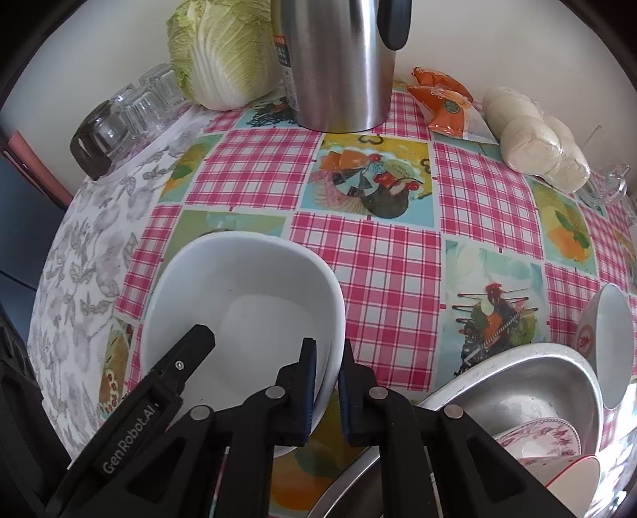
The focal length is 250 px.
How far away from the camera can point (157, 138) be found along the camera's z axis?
0.837 ft

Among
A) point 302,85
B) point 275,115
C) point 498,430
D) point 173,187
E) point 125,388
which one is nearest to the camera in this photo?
point 498,430

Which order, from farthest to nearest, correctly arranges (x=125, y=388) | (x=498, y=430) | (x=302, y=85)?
(x=302, y=85) > (x=125, y=388) > (x=498, y=430)

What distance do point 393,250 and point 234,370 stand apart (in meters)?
0.147

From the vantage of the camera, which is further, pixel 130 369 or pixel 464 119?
pixel 464 119

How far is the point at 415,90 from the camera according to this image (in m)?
0.219

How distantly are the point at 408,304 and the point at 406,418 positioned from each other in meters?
0.113

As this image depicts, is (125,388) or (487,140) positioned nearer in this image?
(125,388)

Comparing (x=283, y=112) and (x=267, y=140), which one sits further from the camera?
(x=283, y=112)

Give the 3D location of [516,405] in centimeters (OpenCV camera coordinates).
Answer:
(12.8, 8.2, 10.7)

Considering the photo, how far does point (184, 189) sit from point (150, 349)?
188mm

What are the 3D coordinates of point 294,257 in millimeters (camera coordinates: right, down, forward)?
(-15, -12, 124)

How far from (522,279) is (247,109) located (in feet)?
1.273

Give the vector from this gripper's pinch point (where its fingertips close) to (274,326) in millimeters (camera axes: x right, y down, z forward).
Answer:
(-35, -5, 38)

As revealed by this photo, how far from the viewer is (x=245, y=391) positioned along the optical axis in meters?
0.152

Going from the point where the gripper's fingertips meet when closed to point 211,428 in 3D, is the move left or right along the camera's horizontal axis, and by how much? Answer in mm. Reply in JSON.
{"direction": "left", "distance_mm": 36}

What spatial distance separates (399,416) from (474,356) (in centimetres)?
12.4

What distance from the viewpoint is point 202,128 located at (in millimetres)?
268

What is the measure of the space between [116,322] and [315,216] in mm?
223

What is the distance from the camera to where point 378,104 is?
21.1 cm

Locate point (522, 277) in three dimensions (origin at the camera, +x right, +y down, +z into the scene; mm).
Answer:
(178, -3, 164)

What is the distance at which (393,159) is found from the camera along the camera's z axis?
0.703 ft

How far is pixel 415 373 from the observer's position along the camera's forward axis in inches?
5.96

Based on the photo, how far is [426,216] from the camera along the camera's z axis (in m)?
0.190

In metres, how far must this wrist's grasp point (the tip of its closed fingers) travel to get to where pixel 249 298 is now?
0.072

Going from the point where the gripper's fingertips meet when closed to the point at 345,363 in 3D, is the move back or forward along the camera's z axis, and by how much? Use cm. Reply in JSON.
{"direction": "back", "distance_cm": 3.2}

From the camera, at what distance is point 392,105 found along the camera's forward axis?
25.5 cm
